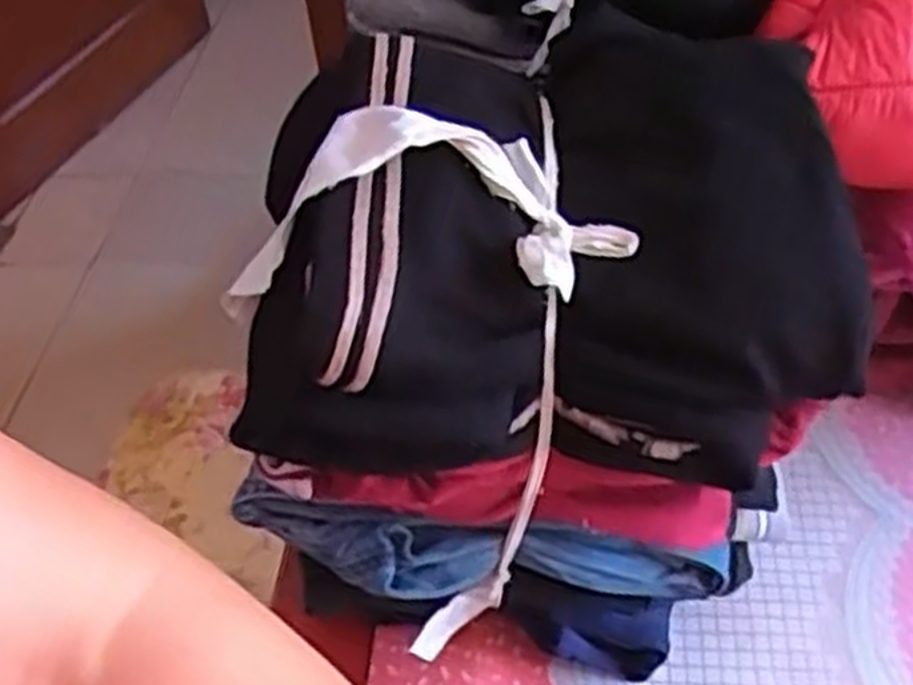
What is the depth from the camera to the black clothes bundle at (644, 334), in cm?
49.8
